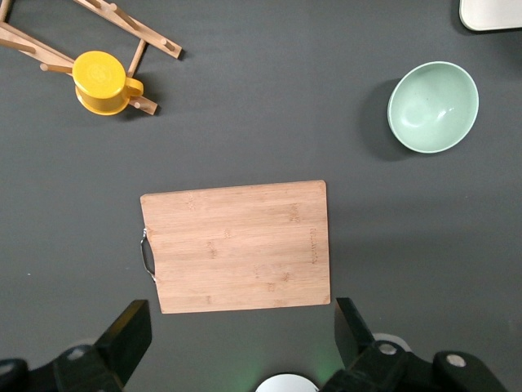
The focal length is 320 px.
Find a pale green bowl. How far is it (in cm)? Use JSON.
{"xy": [434, 101], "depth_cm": 51.1}
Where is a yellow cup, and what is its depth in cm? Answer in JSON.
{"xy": [106, 90], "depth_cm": 43.3}
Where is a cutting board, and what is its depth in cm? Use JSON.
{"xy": [236, 248], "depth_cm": 58.0}
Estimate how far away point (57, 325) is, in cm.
64.1
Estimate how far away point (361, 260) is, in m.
0.591
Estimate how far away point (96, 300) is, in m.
0.626
